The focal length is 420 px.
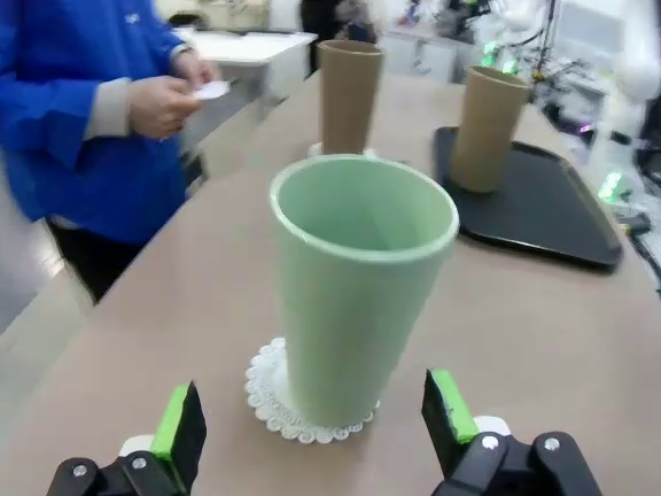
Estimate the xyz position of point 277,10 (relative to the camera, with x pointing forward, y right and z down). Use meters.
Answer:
(2.504, -0.355, -1.607)

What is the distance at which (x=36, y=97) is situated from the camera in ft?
1.397

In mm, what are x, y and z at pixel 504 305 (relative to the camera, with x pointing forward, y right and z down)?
(378, 168, 56)

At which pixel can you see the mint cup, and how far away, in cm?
(357, 287), 17.0 cm

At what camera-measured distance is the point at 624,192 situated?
0.838m

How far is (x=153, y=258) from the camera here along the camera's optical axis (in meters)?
0.383

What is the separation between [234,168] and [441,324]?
340 mm

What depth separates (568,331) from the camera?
0.357 meters

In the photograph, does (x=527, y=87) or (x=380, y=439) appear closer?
(x=380, y=439)

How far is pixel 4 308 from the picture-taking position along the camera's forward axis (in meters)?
1.411

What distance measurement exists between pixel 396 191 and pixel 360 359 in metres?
0.093

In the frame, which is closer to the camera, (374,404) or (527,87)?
(374,404)

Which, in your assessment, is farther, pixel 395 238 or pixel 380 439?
pixel 380 439

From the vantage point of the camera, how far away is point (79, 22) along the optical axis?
433 mm

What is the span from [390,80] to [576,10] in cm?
164.0

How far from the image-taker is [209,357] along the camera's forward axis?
303mm

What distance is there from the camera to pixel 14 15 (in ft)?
1.237

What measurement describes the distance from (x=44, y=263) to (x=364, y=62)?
6.059 feet
